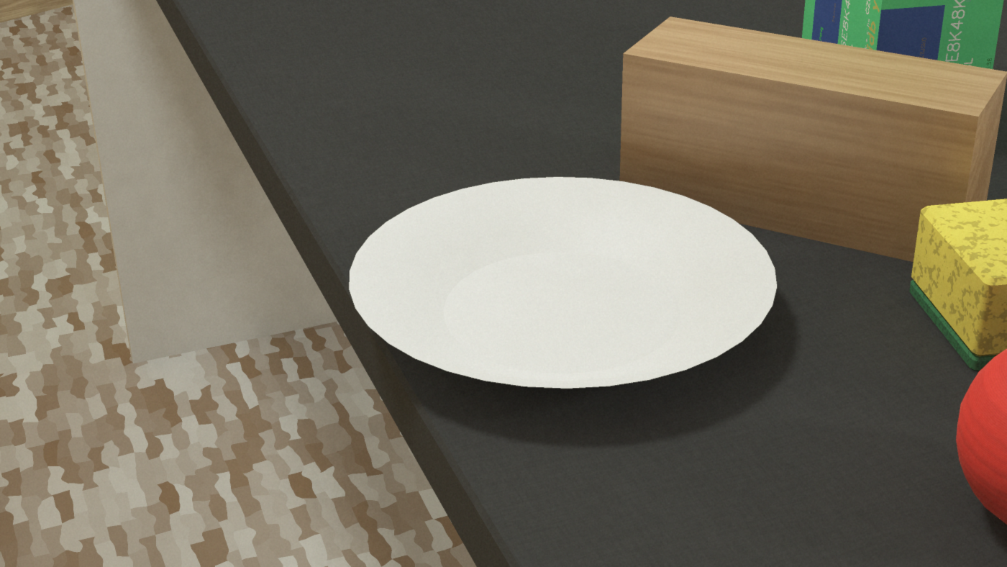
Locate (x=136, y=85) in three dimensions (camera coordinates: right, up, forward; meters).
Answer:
(-0.412, 0.222, 1.677)

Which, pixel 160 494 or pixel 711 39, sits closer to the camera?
pixel 711 39

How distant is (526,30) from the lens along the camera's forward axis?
2.934ft

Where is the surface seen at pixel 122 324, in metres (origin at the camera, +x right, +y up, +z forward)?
(-0.490, -0.052, 1.921)

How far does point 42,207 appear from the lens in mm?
2213

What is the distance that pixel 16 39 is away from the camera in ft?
9.276

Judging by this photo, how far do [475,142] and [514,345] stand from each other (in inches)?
7.90

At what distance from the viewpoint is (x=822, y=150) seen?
2.095ft

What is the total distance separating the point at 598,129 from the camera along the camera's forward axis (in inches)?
30.22

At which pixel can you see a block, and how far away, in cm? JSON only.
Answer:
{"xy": [806, 132], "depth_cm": 63.8}

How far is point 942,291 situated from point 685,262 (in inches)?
4.10

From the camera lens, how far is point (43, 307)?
1.960 m

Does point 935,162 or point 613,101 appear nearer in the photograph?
point 935,162

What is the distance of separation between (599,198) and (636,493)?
18.8cm

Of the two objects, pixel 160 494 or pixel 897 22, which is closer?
pixel 897 22

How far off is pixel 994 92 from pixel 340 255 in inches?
11.23

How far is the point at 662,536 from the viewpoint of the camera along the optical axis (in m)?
0.486

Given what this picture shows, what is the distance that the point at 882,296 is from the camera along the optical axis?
2.025 ft
